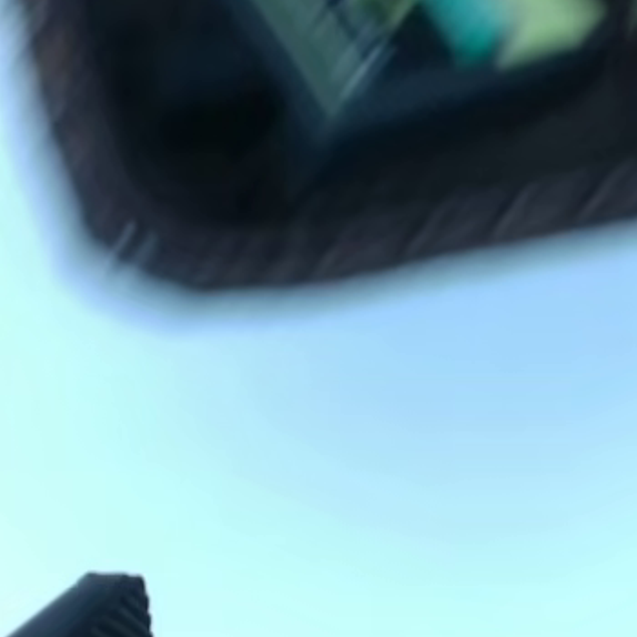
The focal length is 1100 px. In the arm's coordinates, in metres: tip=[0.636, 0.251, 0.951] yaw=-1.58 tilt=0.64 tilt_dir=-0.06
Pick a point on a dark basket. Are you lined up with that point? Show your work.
Dark basket: at (475, 201)
Going straight down, the gripper lands at: (451, 594)
Offset right in the image ≈ 0.008 m
Offset up in the image ≈ 0.112 m
Image right, in the arm's axes = (cos(yaw), sin(yaw)) = (cos(-1.58), sin(-1.58)) = (-0.009, -1.000)
Image up, in the arm's axes = (-sin(yaw), cos(yaw)) = (1.000, -0.009)
Move = offset right × image right + offset up × image up = 0.008 × (-0.009, -1.000) + 0.112 × (1.000, -0.009) = (0.112, -0.009) m
New position = tip + move = (0.636, 0.251) + (0.112, -0.009) = (0.748, 0.242) m
Distance to move = √(0.112² + (-0.009)²) = 0.112 m
Lined up (within 0.02 m)? 0.112 ≥ 0.02, so no
